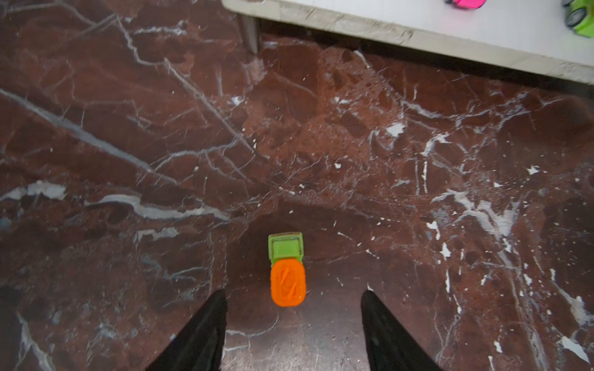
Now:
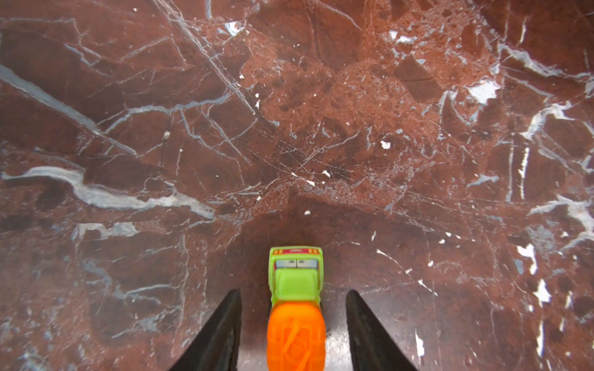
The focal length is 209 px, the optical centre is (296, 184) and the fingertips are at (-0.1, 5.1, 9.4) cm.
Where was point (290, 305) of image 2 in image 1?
[282, 260]
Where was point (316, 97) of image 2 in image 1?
[292, 139]
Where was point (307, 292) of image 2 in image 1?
[293, 253]
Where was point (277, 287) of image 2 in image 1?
[274, 252]
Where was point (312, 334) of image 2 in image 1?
[297, 273]
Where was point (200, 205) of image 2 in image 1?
[220, 212]
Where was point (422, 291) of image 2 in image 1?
[369, 256]
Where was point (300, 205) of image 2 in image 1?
[286, 207]
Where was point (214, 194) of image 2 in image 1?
[229, 204]
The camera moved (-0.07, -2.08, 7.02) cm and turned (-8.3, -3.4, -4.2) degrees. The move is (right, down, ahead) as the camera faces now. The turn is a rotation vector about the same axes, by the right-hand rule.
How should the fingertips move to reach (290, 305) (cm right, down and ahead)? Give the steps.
Same point in image 1: (282, 260)
Lens distortion: small
With the camera's turn undone = (282, 260) rotated by (8.3, 3.4, 4.2) degrees = (291, 226)
Shift in y = 226 - 305 = -79 px
Pixels from centre = 226 - 184 = 42 px
Depth = (focal length * move down - pixels from centre * move ahead) / shift = (209 * (-2.08) - 42 * 7.02) / (-79) = (-434.72 - 294.84) / (-79) = -729.56 / (-79) = 9.2 cm
Right of the camera: about -0.3 cm
Down from the camera: about 5.0 cm
Offset = (right, down, depth) - fingertips = (-0.3, 5.0, 9.2) - (-0.1, 5.1, 9.4) = (-0.2, -0.1, -0.2) cm
Is that point where the fingertips would close? yes
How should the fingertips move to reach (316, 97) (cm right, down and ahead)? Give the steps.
Same point in image 1: (292, 139)
Lens distortion: small
With the camera's turn undone = (292, 139) rotated by (8.3, 3.4, 4.2) degrees = (309, 106)
Shift in y = 106 - 97 = 9 px, too small to triangulate
Depth by eye: about 13.6 cm
Right of the camera: about 1.4 cm
Down from the camera: about -5.3 cm
Offset = (right, down, depth) - fingertips = (1.4, -5.3, 13.6) - (-0.1, 5.1, 9.4) = (1.5, -10.4, 4.2) cm
Is that point where the fingertips would close? no
